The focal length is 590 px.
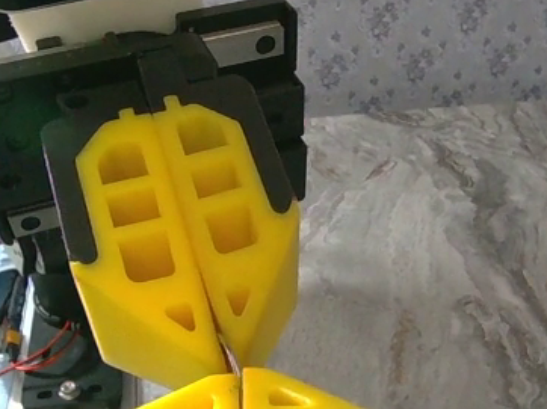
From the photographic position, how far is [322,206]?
0.592 metres

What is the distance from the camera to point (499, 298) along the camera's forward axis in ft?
1.666

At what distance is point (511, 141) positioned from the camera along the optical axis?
694mm

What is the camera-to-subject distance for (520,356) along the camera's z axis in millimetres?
463

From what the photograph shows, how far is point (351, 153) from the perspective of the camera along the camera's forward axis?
66.4cm

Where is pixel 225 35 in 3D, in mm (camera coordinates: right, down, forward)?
(-14, -49, 168)

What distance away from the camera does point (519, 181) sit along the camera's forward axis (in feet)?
2.082

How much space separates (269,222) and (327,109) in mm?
674

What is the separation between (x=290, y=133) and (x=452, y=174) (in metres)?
0.487

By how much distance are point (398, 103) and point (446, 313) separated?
0.384 m

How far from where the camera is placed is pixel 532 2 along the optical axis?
747mm

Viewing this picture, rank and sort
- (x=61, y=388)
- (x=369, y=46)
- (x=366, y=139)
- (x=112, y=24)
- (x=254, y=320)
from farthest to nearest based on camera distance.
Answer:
(x=369, y=46) > (x=366, y=139) > (x=61, y=388) > (x=112, y=24) > (x=254, y=320)

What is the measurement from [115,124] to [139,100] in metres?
0.013

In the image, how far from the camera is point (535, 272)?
0.532m

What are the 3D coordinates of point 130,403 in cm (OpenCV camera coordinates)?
(-10.2, 14.2, 41.9)

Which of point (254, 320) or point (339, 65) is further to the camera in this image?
point (339, 65)

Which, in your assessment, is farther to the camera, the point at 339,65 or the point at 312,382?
the point at 339,65

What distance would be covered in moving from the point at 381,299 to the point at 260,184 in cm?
38.8

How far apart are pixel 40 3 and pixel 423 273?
1.474 ft

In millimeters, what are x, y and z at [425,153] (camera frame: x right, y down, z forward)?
(168, -58, 669)

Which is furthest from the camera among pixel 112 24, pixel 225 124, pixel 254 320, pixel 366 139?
pixel 366 139

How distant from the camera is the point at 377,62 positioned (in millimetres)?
756

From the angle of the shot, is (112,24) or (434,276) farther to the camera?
(434,276)
